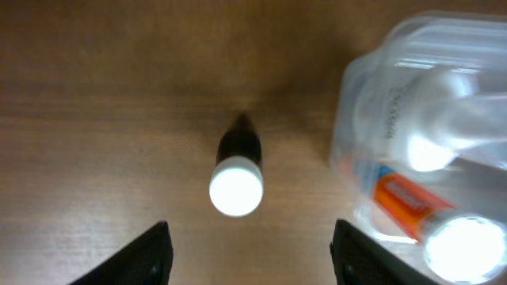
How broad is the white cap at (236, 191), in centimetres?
2.8 cm

